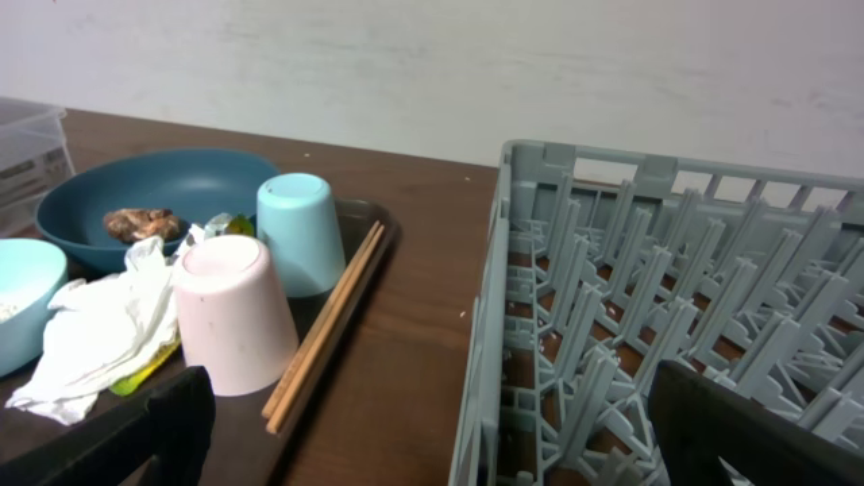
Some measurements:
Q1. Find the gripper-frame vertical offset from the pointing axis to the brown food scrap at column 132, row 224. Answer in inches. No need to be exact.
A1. 3 in down

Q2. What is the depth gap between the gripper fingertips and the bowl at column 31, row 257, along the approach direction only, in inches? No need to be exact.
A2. about 8 in

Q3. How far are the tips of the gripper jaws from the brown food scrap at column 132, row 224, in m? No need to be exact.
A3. about 0.41 m

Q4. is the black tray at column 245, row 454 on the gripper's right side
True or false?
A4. false

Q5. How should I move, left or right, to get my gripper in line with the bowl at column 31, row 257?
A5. left

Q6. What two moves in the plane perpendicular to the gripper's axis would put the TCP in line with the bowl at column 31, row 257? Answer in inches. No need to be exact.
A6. 11 in left, 3 in down

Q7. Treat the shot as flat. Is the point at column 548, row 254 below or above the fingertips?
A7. above

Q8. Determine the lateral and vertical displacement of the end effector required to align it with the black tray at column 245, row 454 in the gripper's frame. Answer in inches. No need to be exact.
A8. 4 in left, 6 in down

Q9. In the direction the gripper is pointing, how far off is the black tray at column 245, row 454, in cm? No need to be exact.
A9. about 10 cm

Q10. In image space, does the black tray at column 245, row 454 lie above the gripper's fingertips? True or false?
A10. false

